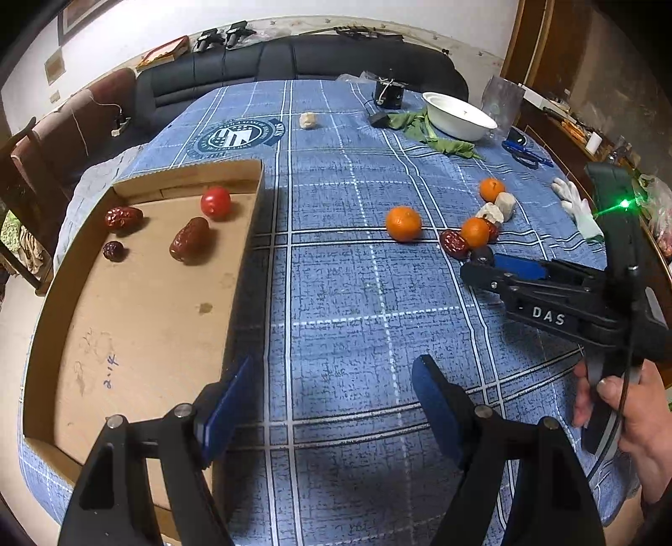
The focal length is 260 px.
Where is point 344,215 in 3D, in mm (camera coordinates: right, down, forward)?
(12, -69, 234)

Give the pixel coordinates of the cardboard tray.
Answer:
[168,301]

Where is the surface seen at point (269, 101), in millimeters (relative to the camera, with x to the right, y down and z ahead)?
(-123, -370, 399)

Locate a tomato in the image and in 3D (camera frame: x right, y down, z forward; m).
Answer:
(216, 202), at (-0.102, -0.077, 0.202)

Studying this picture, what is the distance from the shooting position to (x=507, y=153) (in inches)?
14.62

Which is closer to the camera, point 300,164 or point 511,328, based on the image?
point 511,328

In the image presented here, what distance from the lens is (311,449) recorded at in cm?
13.3

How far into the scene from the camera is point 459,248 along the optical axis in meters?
0.21

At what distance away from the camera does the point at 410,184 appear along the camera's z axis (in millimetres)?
265

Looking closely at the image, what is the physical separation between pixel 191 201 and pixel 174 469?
257mm

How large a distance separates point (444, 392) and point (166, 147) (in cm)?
45.3

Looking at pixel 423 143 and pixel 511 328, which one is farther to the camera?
pixel 423 143

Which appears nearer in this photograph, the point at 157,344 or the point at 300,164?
the point at 157,344

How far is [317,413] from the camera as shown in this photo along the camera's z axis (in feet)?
0.48

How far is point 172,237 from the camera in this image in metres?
0.21

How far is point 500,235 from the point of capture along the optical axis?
240 millimetres

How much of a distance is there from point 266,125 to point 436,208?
0.930 feet

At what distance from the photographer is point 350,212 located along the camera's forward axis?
237 mm

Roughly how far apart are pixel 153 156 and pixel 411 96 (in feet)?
1.83
